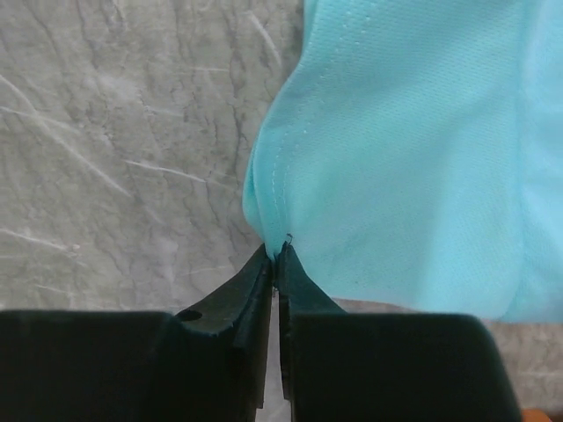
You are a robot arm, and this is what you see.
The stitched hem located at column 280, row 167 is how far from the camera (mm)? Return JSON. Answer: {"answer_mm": 138}
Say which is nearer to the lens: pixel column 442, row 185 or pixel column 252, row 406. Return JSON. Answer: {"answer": "pixel column 252, row 406"}
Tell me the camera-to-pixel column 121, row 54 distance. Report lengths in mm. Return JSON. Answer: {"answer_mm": 118}
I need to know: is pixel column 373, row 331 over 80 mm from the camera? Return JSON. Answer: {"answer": false}
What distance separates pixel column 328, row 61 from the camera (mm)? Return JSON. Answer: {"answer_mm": 119}
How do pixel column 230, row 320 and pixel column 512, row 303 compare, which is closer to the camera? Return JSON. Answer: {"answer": "pixel column 230, row 320"}
